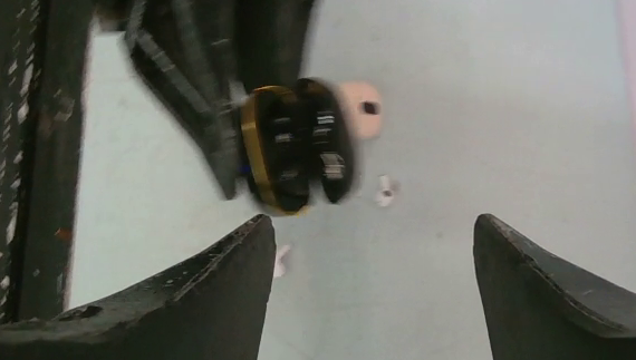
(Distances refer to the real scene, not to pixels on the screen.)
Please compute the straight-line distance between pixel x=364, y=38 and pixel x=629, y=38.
48.7 cm
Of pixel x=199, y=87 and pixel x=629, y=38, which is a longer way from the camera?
Pixel x=629, y=38
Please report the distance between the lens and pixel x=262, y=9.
20.7 cm
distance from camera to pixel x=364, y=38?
47.8 cm
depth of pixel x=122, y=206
36.4 cm
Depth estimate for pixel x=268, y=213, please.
20.3 cm
